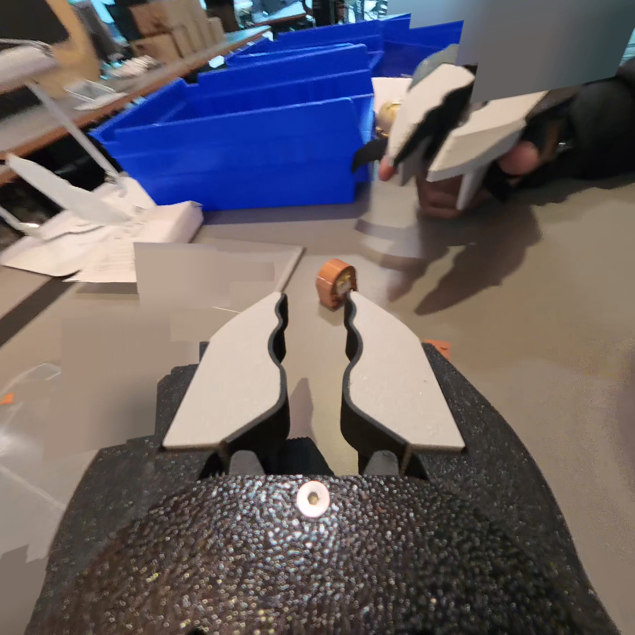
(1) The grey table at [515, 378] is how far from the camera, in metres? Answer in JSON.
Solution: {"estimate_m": 0.165}
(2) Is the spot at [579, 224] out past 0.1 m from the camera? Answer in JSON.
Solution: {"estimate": true}
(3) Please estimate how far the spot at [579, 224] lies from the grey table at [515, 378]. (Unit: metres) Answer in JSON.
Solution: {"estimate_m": 0.174}
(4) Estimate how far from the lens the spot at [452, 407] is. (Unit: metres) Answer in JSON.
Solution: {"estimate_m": 0.070}
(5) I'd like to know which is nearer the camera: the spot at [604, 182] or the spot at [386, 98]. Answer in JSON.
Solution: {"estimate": "spot at [604, 182]"}
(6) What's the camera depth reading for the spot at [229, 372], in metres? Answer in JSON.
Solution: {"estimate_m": 0.081}
